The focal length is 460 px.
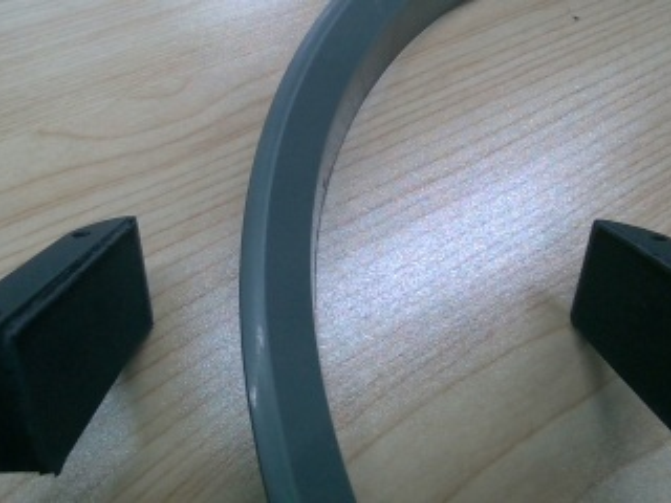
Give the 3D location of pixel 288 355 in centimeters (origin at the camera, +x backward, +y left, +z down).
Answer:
(-7.3, 0.8, 1.7)

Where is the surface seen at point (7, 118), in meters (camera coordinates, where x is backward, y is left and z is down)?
(-0.115, 0.084, -0.034)

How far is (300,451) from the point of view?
6.8 centimetres

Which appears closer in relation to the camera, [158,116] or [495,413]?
[495,413]

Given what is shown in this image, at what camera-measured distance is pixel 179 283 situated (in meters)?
0.10

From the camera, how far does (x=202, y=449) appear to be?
0.09 m

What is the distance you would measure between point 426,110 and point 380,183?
0.03 meters

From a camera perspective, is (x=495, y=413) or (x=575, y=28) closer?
(x=495, y=413)

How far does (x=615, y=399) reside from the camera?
3.63 inches

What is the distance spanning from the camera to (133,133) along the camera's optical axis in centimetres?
11.4

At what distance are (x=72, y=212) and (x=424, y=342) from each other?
0.09 metres

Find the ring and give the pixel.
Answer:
[284, 260]

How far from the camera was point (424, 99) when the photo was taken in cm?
12.1

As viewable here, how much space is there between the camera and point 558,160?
0.375ft

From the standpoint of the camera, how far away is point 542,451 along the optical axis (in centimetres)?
8.8

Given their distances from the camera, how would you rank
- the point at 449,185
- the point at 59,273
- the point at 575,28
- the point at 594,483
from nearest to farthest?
the point at 59,273
the point at 594,483
the point at 449,185
the point at 575,28

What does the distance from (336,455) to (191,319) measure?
0.144 ft

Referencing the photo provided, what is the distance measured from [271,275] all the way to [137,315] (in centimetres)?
2.6
